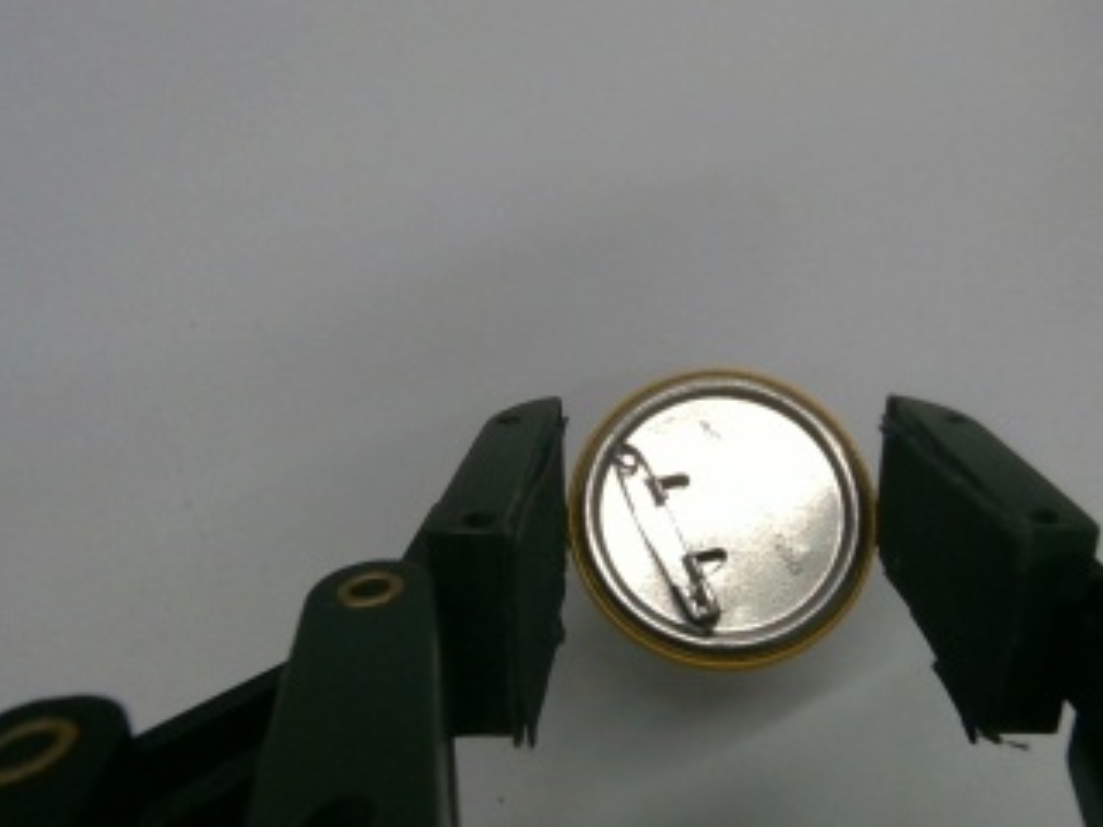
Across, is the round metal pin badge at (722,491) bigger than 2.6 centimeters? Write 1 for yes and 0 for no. 1
